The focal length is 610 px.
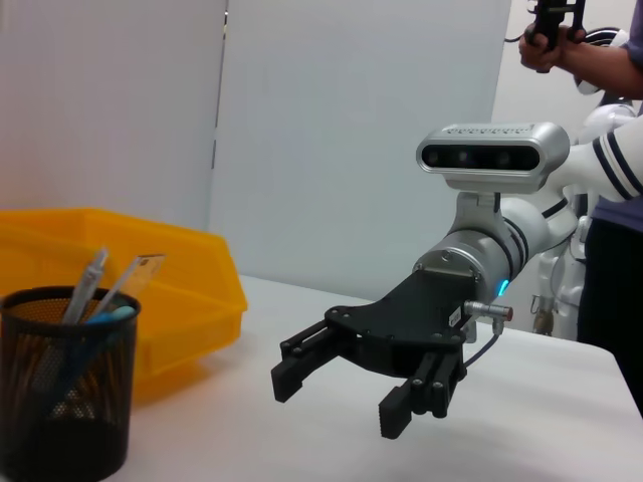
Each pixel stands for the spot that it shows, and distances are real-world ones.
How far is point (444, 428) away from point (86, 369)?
0.965 feet

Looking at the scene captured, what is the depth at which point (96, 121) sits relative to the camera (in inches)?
26.92

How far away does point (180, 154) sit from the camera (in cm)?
85.5

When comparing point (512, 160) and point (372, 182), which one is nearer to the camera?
point (512, 160)

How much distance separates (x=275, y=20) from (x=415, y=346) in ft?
2.19

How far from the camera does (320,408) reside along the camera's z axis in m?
0.52

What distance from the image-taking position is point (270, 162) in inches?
36.33

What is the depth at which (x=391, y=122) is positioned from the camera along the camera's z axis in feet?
2.85

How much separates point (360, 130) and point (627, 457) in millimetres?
543

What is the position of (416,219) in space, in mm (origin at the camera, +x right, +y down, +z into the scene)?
(147, -35, 882)

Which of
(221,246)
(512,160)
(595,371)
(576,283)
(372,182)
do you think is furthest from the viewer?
(576,283)

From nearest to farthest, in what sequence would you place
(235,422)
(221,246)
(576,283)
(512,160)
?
(512,160) → (235,422) → (221,246) → (576,283)

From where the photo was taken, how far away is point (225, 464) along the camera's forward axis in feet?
1.37

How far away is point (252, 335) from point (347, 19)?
0.47 meters

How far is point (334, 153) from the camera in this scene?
0.90 metres

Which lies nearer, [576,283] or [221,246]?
[221,246]

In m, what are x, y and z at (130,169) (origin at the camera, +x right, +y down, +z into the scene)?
(-0.226, -0.091, 0.754)

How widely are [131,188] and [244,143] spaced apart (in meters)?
0.22

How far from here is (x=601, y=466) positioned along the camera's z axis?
1.575 ft

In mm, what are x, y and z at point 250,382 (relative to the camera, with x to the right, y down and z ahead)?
(-58, 127, 558)

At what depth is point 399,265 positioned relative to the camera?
0.90 meters

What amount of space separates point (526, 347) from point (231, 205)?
47.3cm

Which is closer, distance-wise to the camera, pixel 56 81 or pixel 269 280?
pixel 56 81
